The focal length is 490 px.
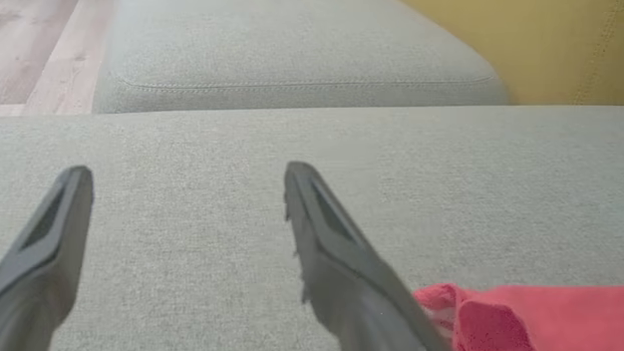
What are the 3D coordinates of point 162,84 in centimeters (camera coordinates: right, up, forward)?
(-18.3, 11.4, 58.3)

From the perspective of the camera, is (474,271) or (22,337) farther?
(474,271)

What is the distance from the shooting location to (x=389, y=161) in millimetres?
396

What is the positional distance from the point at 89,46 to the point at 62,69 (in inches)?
8.52

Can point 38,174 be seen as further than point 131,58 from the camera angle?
No

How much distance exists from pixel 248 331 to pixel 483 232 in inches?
6.48

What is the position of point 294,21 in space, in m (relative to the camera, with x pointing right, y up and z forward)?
(-0.025, 0.229, 0.725)

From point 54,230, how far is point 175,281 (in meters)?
0.20

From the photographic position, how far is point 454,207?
0.35m

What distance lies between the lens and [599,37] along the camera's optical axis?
67.6cm

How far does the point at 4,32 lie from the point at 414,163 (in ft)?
5.76

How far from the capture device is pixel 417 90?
26.49 inches

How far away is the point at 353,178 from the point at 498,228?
0.09 metres

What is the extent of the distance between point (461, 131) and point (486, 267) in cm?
17.8

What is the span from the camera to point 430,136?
44.6 cm

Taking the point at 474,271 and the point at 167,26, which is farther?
the point at 167,26

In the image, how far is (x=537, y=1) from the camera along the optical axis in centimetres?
73.3

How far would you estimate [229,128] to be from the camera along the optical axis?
42.7 cm

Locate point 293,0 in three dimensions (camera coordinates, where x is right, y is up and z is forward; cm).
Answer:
(-2.9, 29.0, 80.6)

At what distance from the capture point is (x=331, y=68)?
65.1 centimetres

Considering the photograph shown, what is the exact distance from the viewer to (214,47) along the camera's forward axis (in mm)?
644

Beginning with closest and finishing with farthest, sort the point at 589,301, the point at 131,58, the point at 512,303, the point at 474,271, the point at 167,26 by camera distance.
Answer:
the point at 512,303 < the point at 589,301 < the point at 474,271 < the point at 131,58 < the point at 167,26

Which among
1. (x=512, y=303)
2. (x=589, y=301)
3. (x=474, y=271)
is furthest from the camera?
(x=474, y=271)
